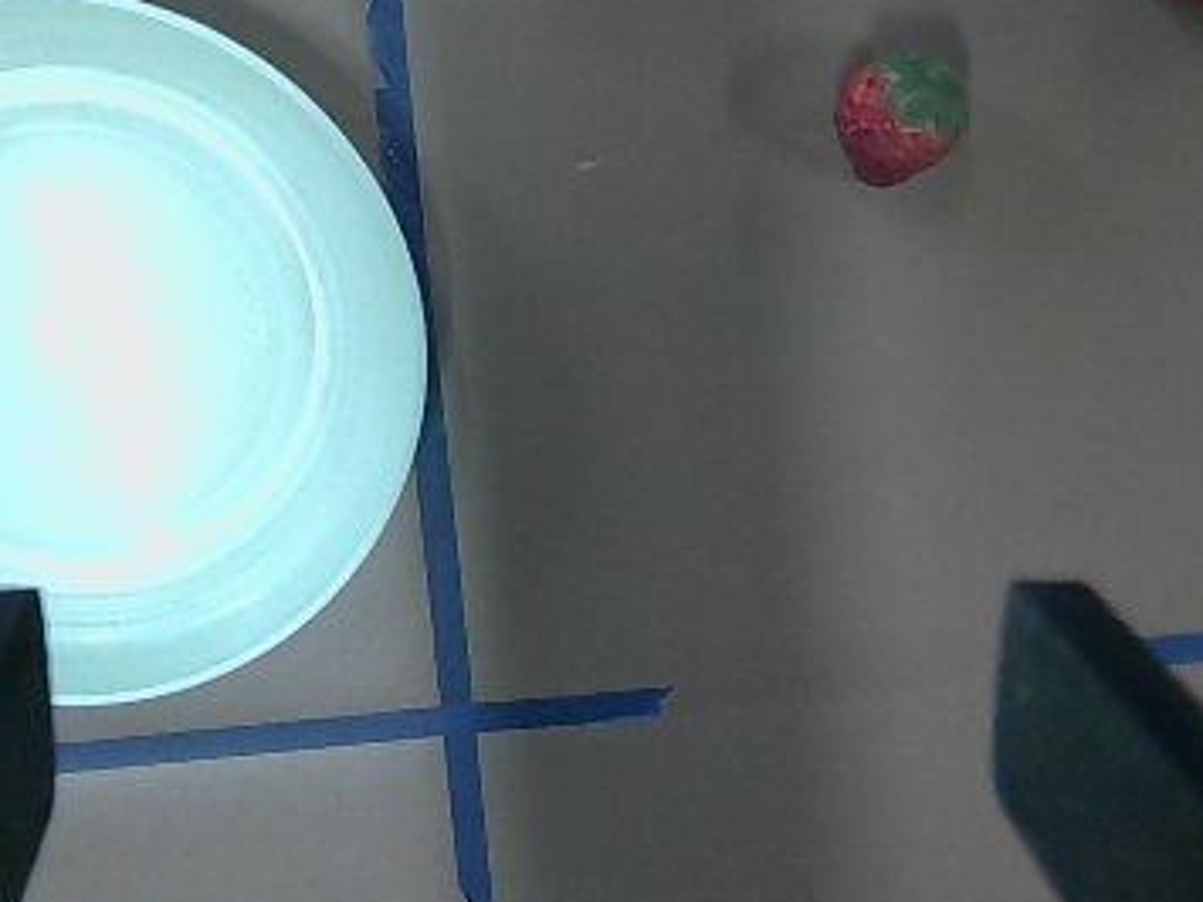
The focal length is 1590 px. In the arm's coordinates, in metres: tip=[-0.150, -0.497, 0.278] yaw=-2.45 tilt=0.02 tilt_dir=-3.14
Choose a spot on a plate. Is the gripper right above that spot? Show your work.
Plate: pixel (52, 313)
Going straight down, the gripper lands at: (459, 165)
Error right in the picture ~ -0.112 m
Error up in the picture ~ -0.038 m
Picture right, in the arm's axes = (cos(yaw), sin(yaw)) = (cos(-2.45), sin(-2.45)) = (-0.770, -0.638)
Picture up, in the arm's axes = (-sin(yaw), cos(yaw)) = (0.638, -0.770)
Move = error right * picture right + error up * picture up = -0.112 * (-0.770, -0.638) + (-0.038) * (0.638, -0.770) = (0.062, 0.101) m
Target = tip + move = (-0.150, -0.497) + (0.062, 0.101) = (-0.088, -0.396) m
Distance to move = sqrt(0.062**2 + 0.101**2) = 0.119 m
Lined up (within 0.02 m)? 0.119 >= 0.02, so no
